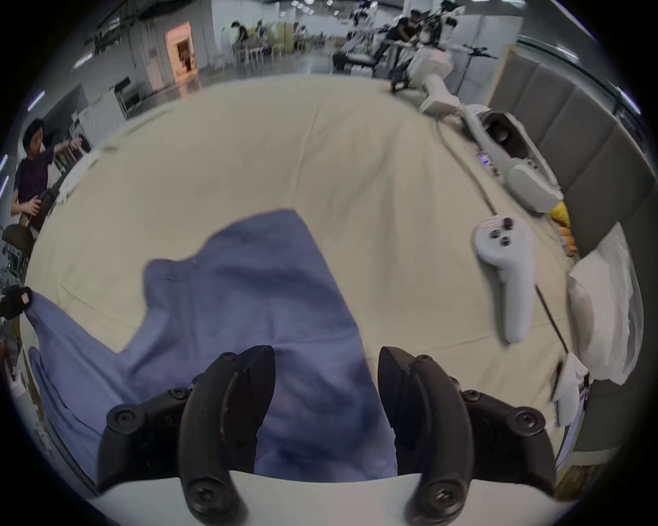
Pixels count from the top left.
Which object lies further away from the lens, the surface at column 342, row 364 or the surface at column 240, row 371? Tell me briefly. The surface at column 342, row 364, by depth.
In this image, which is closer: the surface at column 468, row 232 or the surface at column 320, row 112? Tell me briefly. Closer: the surface at column 468, row 232
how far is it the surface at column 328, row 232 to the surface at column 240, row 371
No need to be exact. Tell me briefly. Estimated: 110 mm.
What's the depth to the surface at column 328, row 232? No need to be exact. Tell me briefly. 146 mm, roughly.
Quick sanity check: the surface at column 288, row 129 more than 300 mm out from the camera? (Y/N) N.
